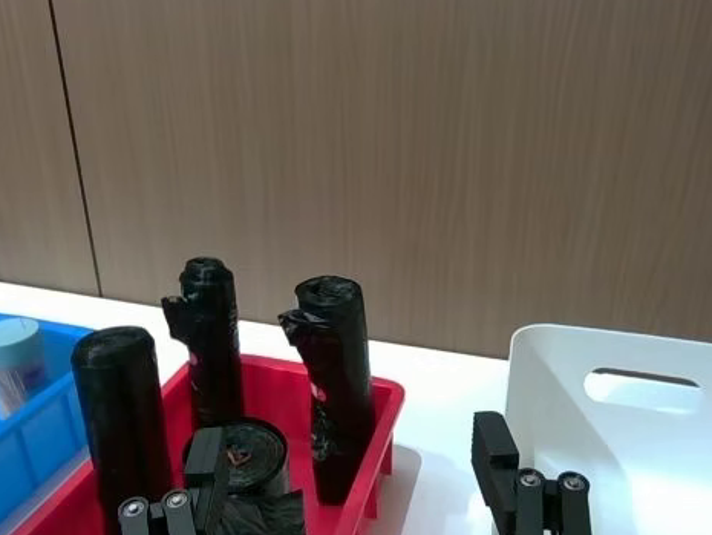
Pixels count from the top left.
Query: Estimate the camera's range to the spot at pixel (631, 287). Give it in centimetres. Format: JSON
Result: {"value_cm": 57.4}
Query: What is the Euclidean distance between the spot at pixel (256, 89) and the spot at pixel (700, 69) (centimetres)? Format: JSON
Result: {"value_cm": 39.4}
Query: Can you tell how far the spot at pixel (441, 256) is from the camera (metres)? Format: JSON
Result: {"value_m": 0.612}
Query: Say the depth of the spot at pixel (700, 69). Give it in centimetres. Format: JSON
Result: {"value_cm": 49.0}
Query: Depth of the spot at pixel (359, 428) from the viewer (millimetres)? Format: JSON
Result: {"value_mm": 424}
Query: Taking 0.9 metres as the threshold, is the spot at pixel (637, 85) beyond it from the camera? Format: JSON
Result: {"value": false}
